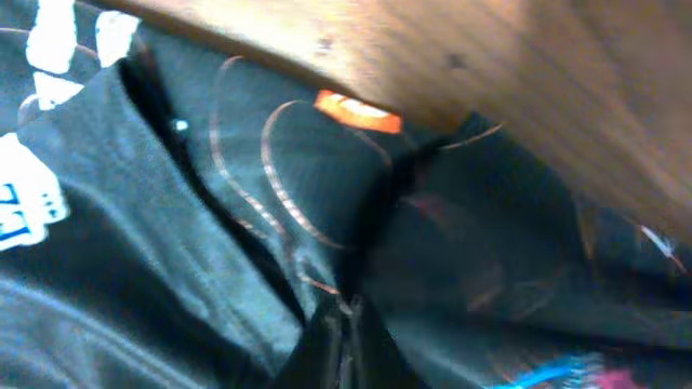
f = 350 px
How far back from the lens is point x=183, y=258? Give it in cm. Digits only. 11.5
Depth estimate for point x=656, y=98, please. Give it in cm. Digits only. 10.4
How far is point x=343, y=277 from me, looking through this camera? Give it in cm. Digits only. 11.0
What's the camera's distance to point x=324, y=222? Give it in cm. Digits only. 10.7
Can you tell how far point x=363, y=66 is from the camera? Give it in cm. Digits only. 10.5
